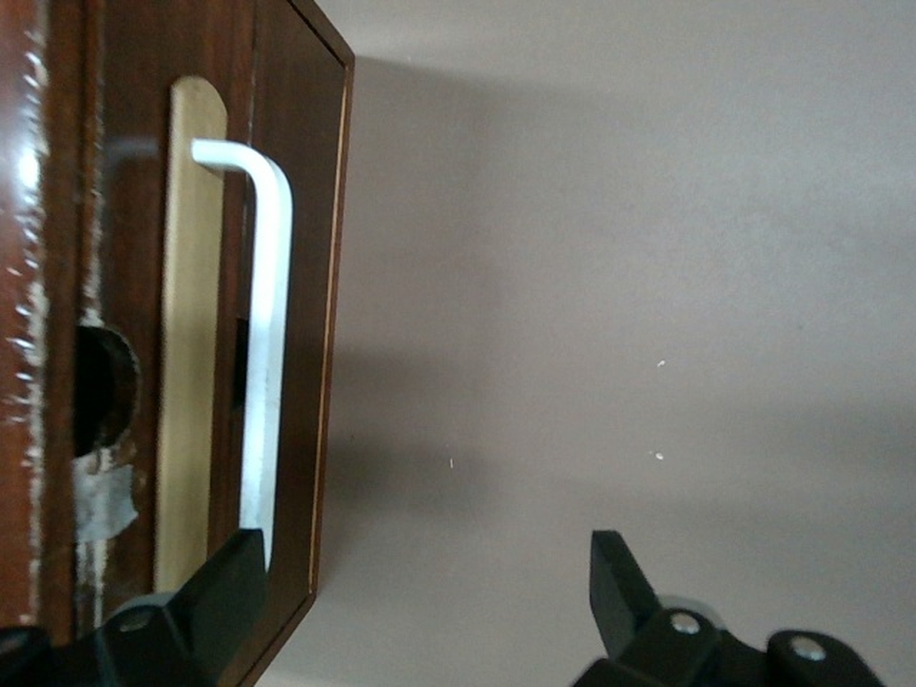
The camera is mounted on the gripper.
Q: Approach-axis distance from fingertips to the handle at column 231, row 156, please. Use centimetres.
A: 3.2
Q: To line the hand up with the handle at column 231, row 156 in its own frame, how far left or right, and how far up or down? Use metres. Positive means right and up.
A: (-0.067, 0.125)
